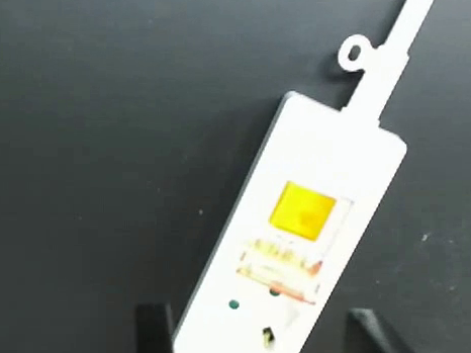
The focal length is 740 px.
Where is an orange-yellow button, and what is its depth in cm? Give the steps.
Position in the image: (304, 206)
Opposite edges: (279, 200), (324, 222)
Apparent size = √((324 - 279)² + (222 - 200)²) = 50 px
True size ≈ 2.0 cm
Distance = focal length · true size / apparent size = 740 · 2.0 / 50 = 29.6 cm
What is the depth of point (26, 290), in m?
0.371
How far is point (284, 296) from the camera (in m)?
0.314
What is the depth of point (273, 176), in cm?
29.6
